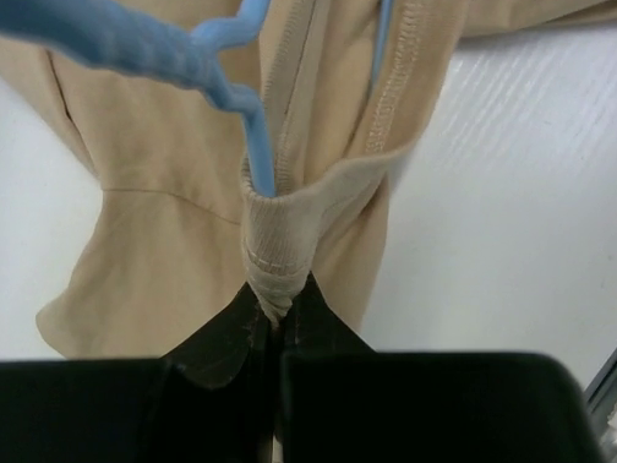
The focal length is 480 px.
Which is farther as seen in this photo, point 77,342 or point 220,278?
point 77,342

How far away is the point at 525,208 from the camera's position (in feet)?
0.72

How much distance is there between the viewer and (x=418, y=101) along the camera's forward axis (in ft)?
0.56

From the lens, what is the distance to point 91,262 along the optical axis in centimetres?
22.9

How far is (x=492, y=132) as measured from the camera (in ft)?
0.71

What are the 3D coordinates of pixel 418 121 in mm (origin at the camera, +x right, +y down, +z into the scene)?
(40, -41, 176)

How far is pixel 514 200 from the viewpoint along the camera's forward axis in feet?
0.72

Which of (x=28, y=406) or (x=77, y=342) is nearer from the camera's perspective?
(x=28, y=406)

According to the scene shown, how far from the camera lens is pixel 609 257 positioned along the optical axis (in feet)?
0.72

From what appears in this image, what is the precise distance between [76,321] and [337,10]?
7.45 inches

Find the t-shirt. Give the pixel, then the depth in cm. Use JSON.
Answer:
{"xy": [279, 251], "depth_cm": 10.5}

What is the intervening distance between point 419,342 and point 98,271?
6.25 inches

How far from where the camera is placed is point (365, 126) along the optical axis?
0.17 m

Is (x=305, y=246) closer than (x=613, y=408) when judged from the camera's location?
Yes

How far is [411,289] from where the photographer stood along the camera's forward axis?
0.762 feet

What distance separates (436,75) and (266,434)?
130mm

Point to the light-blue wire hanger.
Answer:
(260,9)

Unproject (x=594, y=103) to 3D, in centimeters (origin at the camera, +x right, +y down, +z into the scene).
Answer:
(12.6, -5.6, 20.8)

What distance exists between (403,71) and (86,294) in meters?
0.18
